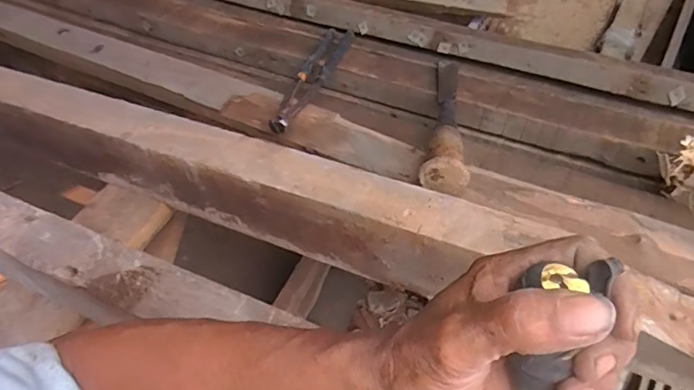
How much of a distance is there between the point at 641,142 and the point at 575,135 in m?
0.069

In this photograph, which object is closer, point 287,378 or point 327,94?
point 287,378

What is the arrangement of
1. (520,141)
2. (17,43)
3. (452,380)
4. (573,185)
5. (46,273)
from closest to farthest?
1. (452,380)
2. (46,273)
3. (573,185)
4. (520,141)
5. (17,43)

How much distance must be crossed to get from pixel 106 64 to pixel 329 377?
663mm

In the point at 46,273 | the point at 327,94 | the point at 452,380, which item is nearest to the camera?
the point at 452,380

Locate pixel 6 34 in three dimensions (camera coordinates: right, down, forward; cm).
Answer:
(-56.9, -26.9, 82.6)

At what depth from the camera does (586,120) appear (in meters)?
0.586

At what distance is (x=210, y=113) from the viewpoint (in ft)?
2.222

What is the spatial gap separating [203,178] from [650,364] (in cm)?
48.4

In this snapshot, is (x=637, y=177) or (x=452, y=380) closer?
(x=452, y=380)

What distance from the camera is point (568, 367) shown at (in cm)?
22.6

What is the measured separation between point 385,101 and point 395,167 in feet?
0.454

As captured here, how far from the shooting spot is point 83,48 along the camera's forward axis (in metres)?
0.781

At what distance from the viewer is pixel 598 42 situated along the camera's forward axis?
0.745 meters

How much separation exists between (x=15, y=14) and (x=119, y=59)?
352 mm

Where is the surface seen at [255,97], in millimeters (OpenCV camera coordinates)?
(-124, -132, 671)

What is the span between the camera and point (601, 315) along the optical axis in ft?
0.630

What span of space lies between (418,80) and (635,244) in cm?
33.5

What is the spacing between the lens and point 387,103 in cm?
69.3

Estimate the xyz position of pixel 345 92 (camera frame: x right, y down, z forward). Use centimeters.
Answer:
(-0.3, -14.6, 70.3)

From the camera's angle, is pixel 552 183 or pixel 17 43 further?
pixel 17 43

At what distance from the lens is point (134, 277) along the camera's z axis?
1.504 feet

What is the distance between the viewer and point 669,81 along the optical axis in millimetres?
565
